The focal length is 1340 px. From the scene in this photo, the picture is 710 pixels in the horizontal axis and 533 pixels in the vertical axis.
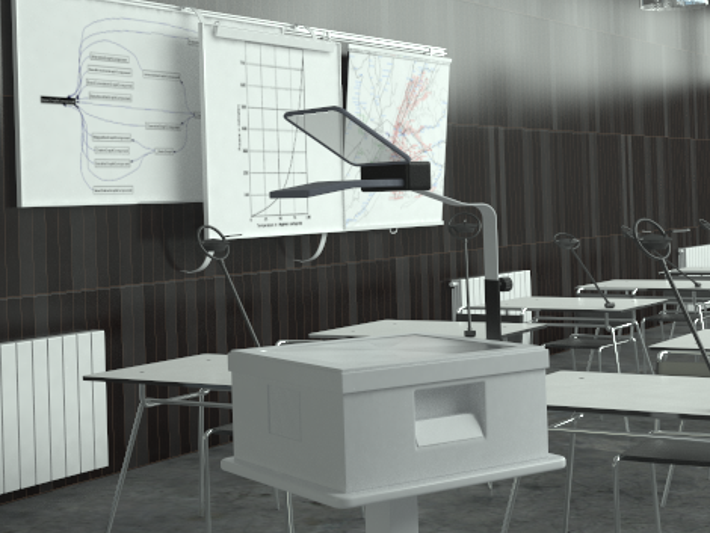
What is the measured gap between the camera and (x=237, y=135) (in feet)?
22.4

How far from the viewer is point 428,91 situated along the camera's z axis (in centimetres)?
855

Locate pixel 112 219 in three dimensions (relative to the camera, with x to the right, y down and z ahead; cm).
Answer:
(-114, -23, 641)

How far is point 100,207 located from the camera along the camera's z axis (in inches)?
250

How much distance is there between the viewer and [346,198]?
25.9 feet

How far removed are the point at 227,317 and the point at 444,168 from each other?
246cm

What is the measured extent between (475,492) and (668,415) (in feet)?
7.04

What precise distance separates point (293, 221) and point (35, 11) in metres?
1.89

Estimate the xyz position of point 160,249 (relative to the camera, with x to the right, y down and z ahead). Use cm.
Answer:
(-96, -9, 669)

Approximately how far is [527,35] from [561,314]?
221 cm

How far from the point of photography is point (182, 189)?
6758 mm

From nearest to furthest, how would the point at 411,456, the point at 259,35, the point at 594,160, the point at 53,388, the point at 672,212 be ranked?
1. the point at 411,456
2. the point at 53,388
3. the point at 259,35
4. the point at 594,160
5. the point at 672,212

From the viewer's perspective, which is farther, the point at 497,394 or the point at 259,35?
the point at 259,35

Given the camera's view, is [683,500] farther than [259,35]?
No

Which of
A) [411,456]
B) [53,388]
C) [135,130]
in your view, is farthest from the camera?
[135,130]

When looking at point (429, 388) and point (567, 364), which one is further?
point (567, 364)

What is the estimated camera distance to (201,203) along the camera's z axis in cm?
694

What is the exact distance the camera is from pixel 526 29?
33.0ft

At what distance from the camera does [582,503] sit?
5.52 metres

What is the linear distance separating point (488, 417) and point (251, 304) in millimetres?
4379

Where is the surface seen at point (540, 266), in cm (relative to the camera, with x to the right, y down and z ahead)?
(142, 0, 1022)

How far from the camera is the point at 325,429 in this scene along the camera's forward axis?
286 cm

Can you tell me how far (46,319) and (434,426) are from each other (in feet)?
11.5
